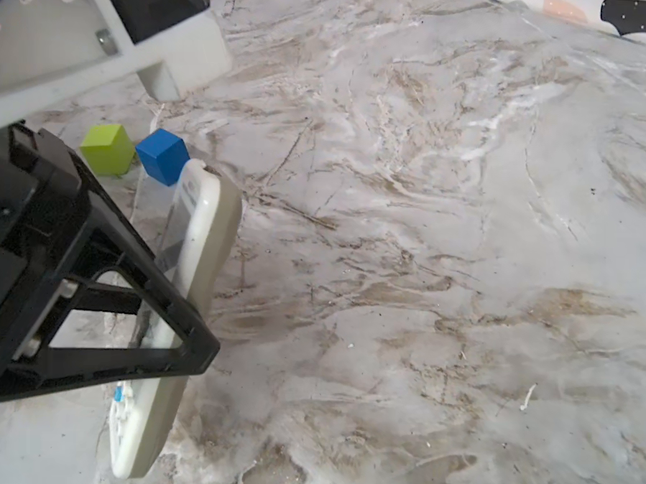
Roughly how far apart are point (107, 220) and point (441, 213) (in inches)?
10.67

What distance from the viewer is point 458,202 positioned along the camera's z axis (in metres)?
0.379

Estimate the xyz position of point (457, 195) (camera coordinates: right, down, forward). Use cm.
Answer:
(10.8, -3.3, 38.4)

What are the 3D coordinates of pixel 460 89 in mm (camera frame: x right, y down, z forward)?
(136, -138, 479)

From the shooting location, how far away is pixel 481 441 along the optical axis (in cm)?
25.7

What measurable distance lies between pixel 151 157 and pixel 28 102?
27.4 centimetres

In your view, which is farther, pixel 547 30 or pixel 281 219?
pixel 547 30

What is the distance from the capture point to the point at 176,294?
0.183 meters

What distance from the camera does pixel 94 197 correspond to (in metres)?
0.160

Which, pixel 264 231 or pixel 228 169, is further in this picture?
pixel 228 169

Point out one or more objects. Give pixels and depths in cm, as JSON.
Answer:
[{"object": "grey-veined marble counter", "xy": [606, 318], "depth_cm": 29.6}]

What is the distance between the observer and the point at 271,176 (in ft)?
1.409

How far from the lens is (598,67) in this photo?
1.559 ft

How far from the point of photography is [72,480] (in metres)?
0.277

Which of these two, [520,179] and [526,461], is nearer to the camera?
[526,461]

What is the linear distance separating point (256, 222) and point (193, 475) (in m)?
0.187

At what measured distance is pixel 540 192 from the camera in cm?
37.5

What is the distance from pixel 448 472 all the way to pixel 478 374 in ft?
0.195
